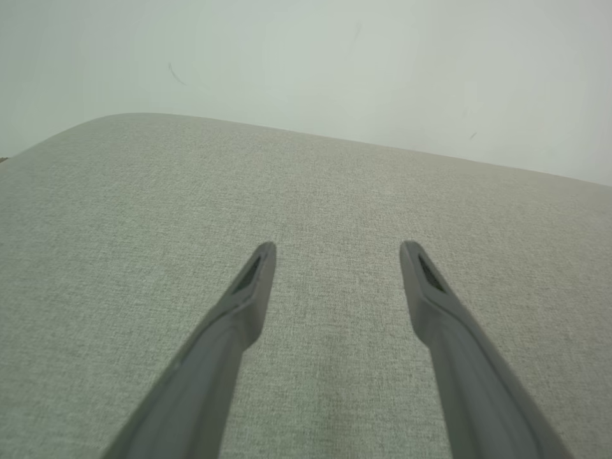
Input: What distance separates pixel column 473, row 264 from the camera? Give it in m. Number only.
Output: 0.225
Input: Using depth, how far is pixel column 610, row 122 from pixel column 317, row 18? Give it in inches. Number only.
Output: 22.6
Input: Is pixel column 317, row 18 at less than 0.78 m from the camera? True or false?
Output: true
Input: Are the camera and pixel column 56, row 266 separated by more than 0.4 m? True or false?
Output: false
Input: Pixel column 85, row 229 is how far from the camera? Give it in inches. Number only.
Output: 8.9
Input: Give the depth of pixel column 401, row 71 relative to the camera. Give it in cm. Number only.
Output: 51.1
